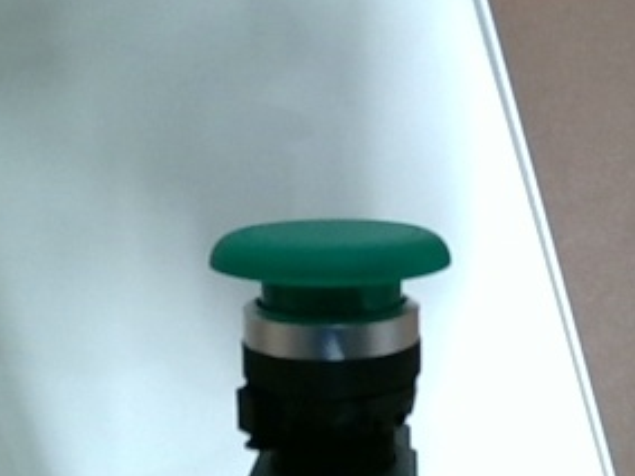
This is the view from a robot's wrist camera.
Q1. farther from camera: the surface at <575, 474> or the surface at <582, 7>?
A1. the surface at <582, 7>

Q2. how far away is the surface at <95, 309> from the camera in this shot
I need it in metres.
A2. around 0.252 meters

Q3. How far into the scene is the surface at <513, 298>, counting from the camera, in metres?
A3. around 0.239 meters

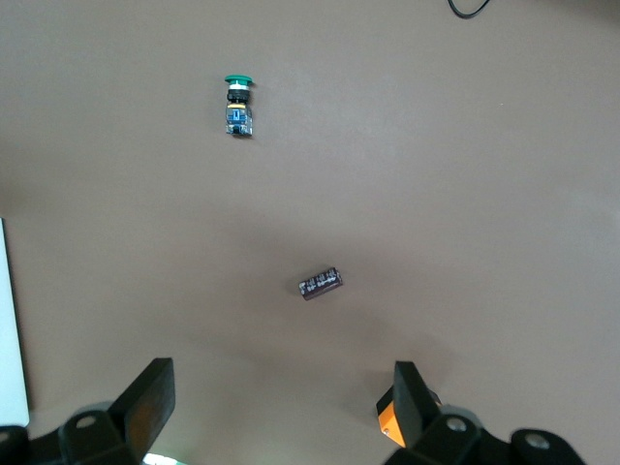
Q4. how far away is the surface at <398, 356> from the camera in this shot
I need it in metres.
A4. around 0.600 meters

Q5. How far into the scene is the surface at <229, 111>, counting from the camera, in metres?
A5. around 0.512 meters

